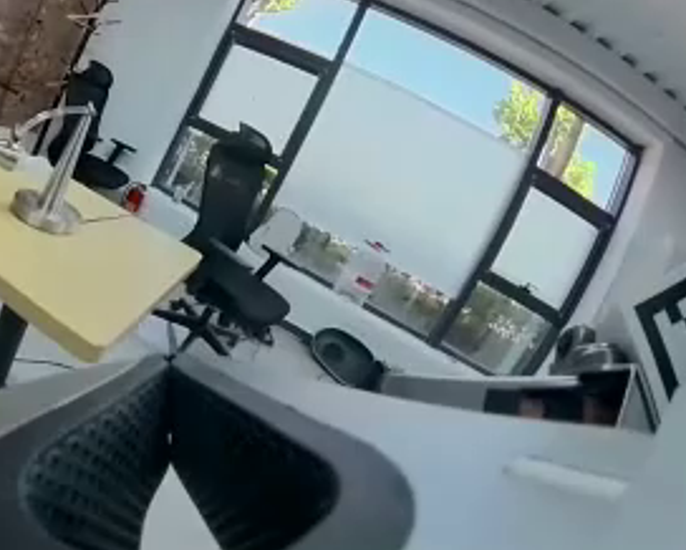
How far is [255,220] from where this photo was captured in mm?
2968

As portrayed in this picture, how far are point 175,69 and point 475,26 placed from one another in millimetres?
2293

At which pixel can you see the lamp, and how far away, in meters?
[46,213], 0.545 meters

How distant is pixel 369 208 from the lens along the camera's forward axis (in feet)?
10.004

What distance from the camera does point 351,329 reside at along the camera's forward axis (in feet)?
9.744

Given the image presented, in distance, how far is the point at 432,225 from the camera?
312.4cm

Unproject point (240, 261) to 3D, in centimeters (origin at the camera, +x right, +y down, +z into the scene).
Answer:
(-40.0, -4.8, 152.1)

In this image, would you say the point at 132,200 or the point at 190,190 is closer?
the point at 132,200

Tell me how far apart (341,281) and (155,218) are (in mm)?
1511

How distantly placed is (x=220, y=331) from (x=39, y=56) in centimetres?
247.4

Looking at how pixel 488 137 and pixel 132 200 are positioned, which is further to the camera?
pixel 488 137

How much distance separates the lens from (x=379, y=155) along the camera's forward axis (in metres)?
2.961

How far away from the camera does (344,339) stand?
9.578ft

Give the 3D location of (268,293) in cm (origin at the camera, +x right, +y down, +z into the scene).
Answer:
(-36.0, 10.1, 193.1)

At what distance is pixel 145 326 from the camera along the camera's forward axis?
180.2 cm

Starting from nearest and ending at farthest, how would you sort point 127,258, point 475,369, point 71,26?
point 127,258 < point 71,26 < point 475,369

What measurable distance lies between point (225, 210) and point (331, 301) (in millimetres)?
1312

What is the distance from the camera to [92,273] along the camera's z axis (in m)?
0.536
